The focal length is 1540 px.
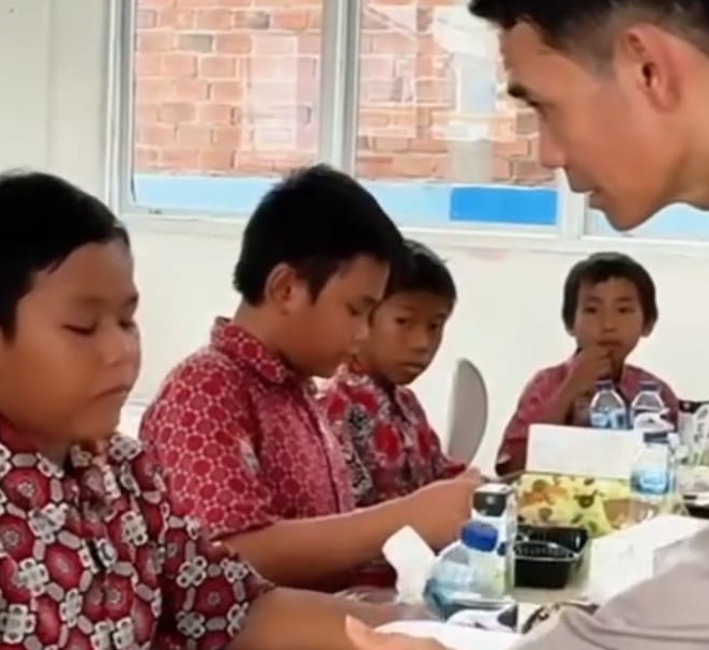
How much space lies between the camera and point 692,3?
1.18 meters

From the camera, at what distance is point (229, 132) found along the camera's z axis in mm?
5175

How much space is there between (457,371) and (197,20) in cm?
215

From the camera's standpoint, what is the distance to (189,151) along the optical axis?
17.1 feet

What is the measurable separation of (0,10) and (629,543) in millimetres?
3810

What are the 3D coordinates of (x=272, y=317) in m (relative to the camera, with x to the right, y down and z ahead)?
(-0.12, -0.01, 2.17)

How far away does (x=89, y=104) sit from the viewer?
511cm

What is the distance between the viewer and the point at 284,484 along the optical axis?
2.13 m

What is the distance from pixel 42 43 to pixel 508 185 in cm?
161

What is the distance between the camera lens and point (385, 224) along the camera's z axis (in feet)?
7.45

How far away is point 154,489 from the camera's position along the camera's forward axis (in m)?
1.58

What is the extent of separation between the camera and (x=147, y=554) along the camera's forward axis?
154cm

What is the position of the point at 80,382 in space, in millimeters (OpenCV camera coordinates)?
(-261, 55, 1468)

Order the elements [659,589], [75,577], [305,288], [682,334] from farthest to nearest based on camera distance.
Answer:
[682,334]
[305,288]
[75,577]
[659,589]

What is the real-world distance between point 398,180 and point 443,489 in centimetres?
303

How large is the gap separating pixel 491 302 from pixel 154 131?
131cm

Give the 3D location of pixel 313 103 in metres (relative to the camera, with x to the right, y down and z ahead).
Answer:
(-0.13, -0.72, 5.06)

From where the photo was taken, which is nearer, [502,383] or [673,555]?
[673,555]

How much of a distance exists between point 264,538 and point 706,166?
3.04ft

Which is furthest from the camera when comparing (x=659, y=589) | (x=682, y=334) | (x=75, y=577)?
(x=682, y=334)

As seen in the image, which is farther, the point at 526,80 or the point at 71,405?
the point at 71,405

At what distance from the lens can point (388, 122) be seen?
500cm

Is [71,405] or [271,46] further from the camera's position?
[271,46]
